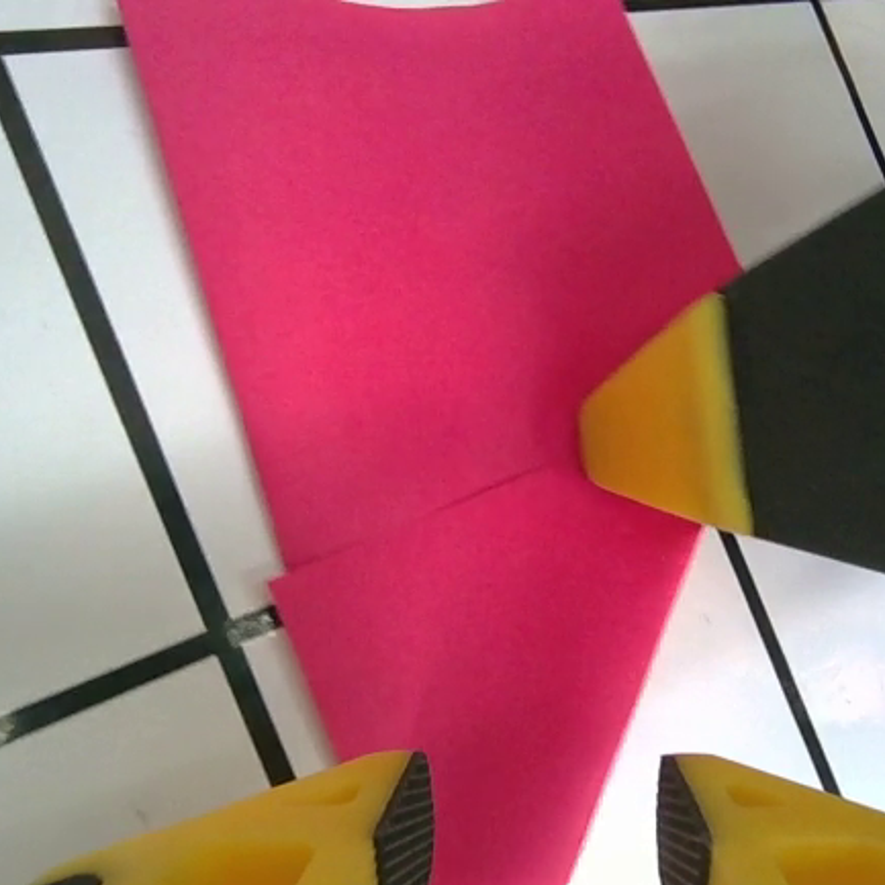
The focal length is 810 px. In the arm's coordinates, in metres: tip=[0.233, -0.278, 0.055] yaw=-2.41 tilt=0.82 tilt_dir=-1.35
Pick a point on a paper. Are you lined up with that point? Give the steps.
Paper: pixel (444, 209)
Spot straight below the gripper: (412, 758)
Error right in the image ≈ 0.002 m
Error up in the image ≈ 0.102 m
Image right, in the arm's axes = (cos(yaw), sin(yaw)) = (cos(-2.41), sin(-2.41)) = (-0.744, -0.668)
Image up, in the arm's axes = (-sin(yaw), cos(yaw)) = (0.668, -0.744)
Move = error right × image right + error up × image up = 0.002 × (-0.744, -0.668) + 0.102 × (0.668, -0.744) = (0.067, -0.077) m
New position = tip + move = (0.233, -0.278) + (0.067, -0.077) = (0.300, -0.355) m
Length of the move = √(0.067² + (-0.077)²) = 0.102 m
Lined up (within 0.02 m)? 0.102 ≥ 0.02, so no
